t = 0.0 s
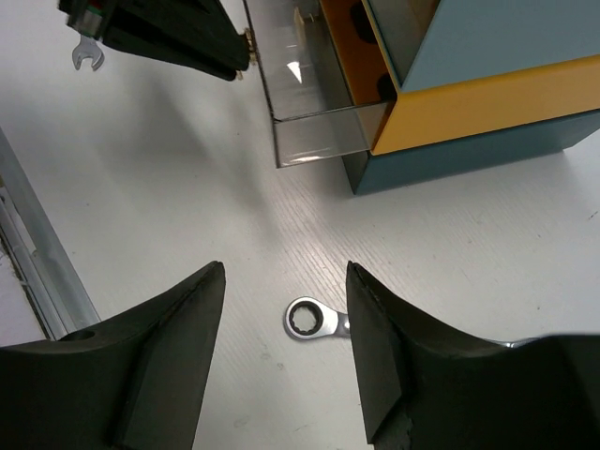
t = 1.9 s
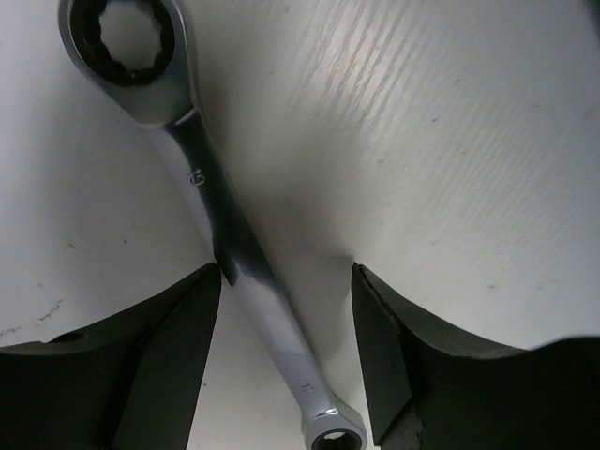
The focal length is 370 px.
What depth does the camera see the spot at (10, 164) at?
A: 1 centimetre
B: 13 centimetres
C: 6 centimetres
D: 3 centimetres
B
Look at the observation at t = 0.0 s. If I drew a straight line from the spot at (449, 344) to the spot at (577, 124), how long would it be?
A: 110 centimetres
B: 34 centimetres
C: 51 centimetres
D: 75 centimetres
B
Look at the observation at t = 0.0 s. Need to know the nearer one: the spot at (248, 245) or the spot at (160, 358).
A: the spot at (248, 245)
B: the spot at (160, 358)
B
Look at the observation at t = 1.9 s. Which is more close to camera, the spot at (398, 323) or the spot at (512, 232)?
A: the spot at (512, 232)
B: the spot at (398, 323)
B
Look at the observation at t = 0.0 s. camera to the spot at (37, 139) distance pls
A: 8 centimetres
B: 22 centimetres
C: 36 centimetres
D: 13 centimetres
C
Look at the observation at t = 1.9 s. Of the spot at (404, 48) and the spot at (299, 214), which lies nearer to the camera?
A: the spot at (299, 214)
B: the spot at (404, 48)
B
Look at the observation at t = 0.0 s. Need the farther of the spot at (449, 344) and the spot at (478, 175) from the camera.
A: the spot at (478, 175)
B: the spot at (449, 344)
A
